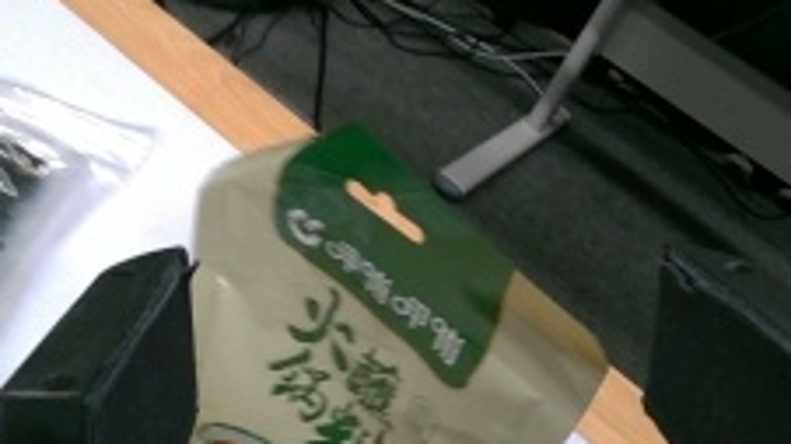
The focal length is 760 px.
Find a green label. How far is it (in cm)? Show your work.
Position in the image: (425, 284)
Endpoints: (293, 157), (492, 333)
Apparent size = sqrt((492 - 293)^2 + (333 - 157)^2) = 266 px
Physical size: about 6.9 cm
Distance = focal length * physical size / apparent size = 760 * 6.9 / 266 = 19.7 cm
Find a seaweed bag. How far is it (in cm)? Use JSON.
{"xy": [400, 375], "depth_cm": 20.7}
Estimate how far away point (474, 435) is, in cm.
19.3
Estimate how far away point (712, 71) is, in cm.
149.5
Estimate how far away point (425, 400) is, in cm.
20.3
